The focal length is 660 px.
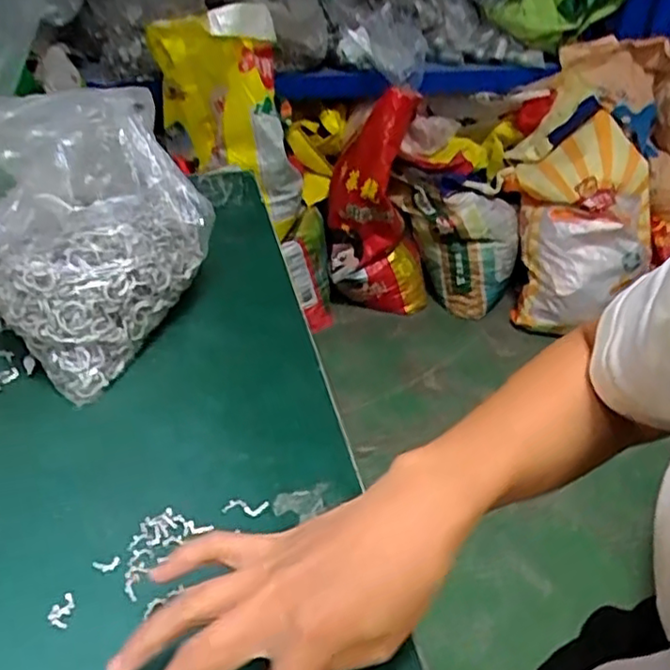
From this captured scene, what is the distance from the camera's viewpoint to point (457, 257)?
1.77m

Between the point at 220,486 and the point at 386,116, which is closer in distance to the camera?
the point at 220,486

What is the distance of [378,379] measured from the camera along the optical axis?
155.8 centimetres

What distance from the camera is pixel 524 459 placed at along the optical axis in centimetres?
34.7

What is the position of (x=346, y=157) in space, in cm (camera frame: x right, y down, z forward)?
(2.9, -46.1, 170.3)

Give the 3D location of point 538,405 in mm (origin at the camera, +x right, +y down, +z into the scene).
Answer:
(118, 41, 379)

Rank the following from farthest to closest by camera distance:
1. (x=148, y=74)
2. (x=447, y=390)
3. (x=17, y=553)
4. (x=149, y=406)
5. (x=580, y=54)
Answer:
(x=580, y=54)
(x=447, y=390)
(x=148, y=74)
(x=149, y=406)
(x=17, y=553)

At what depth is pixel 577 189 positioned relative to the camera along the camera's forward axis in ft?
5.26

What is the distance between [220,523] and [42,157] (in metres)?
0.28

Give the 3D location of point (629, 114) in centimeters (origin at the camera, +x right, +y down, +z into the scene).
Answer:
(76.6, -57.5, 170.1)

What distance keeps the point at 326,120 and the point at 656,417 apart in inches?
61.05

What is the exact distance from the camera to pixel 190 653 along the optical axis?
10.31 inches

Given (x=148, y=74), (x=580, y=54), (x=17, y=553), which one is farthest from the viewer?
(x=580, y=54)

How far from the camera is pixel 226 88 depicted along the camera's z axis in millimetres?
1516

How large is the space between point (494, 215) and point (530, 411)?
142.8 cm

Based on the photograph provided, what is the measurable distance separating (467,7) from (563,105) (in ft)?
1.22

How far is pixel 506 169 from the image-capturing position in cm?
180.3

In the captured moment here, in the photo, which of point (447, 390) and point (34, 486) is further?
point (447, 390)

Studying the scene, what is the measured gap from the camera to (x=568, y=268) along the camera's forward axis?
1644 mm

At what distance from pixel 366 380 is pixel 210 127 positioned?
0.69m

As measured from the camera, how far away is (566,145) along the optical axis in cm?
163.4

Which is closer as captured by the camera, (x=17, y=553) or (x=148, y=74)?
(x=17, y=553)

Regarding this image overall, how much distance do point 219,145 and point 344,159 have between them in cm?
39.5
